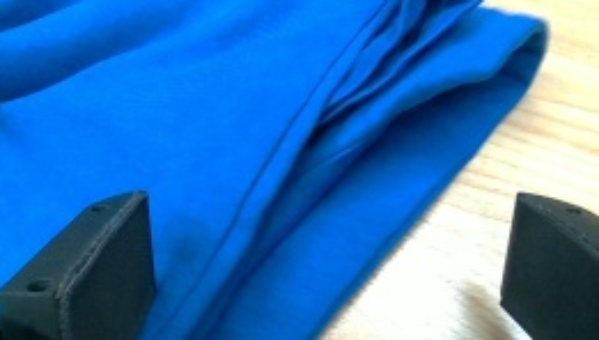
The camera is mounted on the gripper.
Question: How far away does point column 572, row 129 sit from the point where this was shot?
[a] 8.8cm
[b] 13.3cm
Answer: b

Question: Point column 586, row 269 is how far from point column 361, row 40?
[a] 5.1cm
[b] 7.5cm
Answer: b

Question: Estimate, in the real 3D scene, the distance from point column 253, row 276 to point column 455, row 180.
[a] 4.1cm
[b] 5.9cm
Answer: b

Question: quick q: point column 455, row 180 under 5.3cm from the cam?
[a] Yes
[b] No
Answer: b

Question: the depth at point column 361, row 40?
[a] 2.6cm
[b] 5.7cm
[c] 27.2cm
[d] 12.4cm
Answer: d

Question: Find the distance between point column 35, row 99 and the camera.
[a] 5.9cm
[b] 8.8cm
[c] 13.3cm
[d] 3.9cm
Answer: c

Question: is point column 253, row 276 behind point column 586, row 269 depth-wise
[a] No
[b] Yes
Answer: b

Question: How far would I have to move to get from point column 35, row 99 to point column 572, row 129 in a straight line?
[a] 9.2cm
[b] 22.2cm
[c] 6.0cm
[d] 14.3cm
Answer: d

